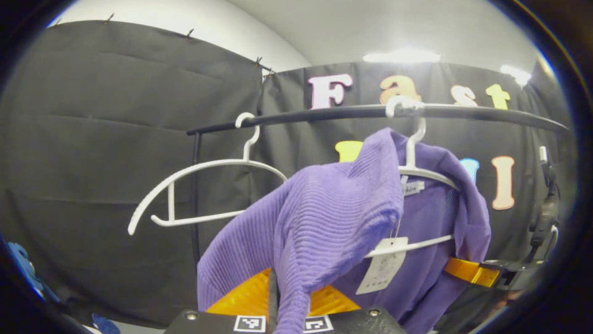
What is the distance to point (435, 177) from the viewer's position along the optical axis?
18.9cm

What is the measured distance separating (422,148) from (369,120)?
942 millimetres

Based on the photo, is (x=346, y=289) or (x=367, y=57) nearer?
(x=346, y=289)

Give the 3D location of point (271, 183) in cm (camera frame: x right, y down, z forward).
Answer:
(-14.2, 11.2, 112.8)

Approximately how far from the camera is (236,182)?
109.3 centimetres

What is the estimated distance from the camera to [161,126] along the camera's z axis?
0.809 metres

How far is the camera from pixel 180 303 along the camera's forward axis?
0.674 metres

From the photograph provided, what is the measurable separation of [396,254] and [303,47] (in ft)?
11.761

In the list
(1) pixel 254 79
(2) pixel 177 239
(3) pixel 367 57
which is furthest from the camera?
(3) pixel 367 57

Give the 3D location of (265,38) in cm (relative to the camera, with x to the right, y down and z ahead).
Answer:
(-35.9, -193.8, 206.1)

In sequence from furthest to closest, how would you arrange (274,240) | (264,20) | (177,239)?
1. (264,20)
2. (177,239)
3. (274,240)

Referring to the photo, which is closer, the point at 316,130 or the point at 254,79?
the point at 316,130

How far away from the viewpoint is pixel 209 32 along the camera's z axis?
1.293 m

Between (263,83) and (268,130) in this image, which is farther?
(263,83)

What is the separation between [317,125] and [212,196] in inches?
30.43

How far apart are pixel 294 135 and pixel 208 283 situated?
44.88 inches

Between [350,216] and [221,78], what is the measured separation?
1.363 metres

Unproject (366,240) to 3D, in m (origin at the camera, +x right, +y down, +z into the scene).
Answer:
(0.040, 0.047, 0.099)

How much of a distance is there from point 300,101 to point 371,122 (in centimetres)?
51.1

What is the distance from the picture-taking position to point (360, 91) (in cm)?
110.5

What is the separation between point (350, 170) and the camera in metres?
0.166

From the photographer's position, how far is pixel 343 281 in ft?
0.565

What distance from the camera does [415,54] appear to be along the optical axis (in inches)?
93.30
